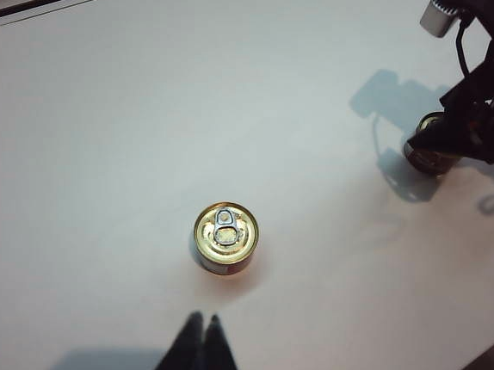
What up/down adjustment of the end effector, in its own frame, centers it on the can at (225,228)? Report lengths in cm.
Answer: 9.6 cm down.
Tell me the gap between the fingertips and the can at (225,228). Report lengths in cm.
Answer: 19.3 cm.
